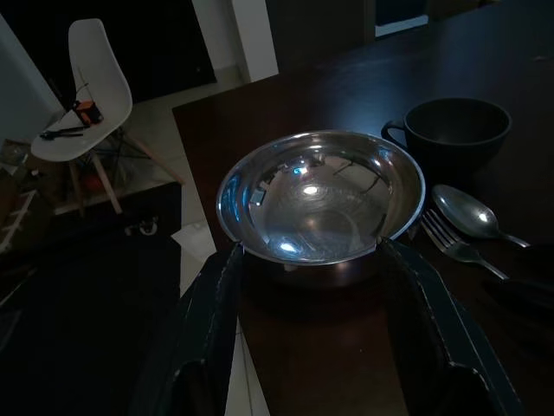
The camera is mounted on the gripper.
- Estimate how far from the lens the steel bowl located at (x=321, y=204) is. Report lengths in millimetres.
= 361
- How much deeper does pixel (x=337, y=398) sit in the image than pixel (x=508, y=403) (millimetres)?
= 179
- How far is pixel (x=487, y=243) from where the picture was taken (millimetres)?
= 312
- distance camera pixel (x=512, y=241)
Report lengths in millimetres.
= 307
